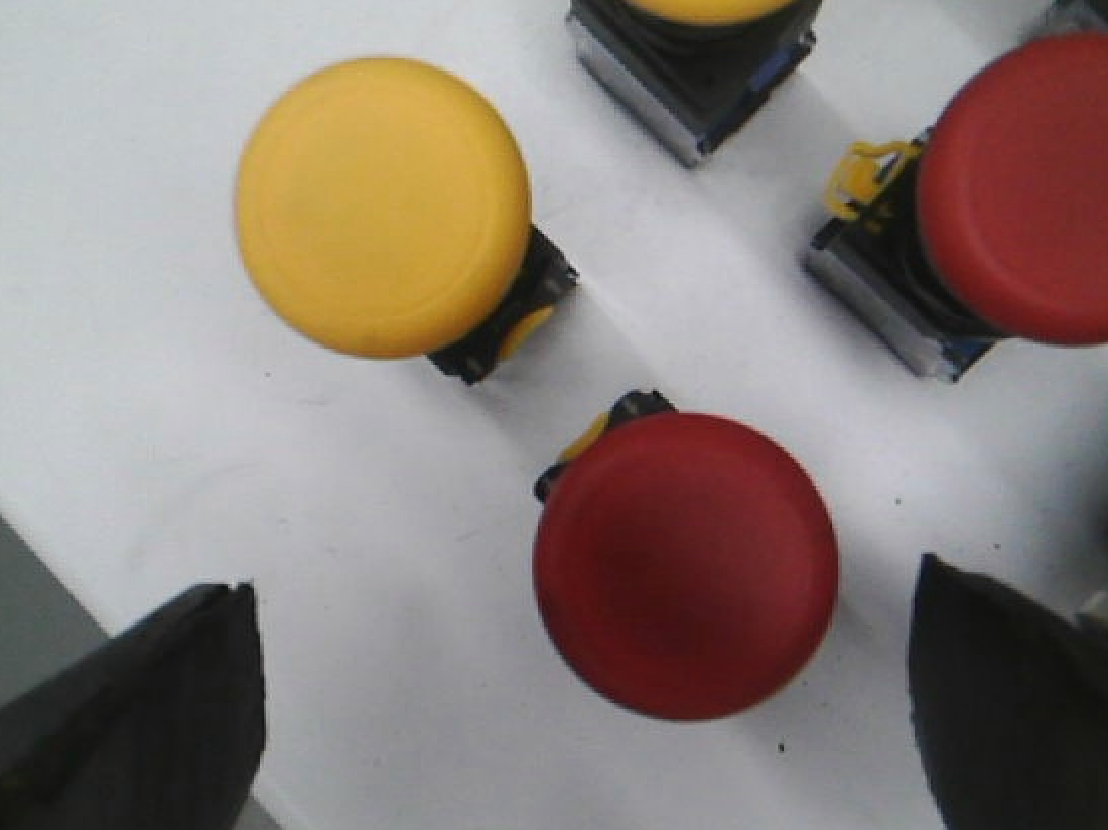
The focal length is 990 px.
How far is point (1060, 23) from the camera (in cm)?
17.9
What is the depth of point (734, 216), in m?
0.196
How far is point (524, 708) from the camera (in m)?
0.199
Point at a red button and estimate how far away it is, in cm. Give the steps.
Pixel: (687, 546)
Opposite edges: (685, 413), (685, 718)
Size in pixels = 718 − 413 = 305 px
Real size ≈ 3.8 cm
Depth = focal length × real size / size in pixels = 990 × 3.8 / 305 = 12.3 cm
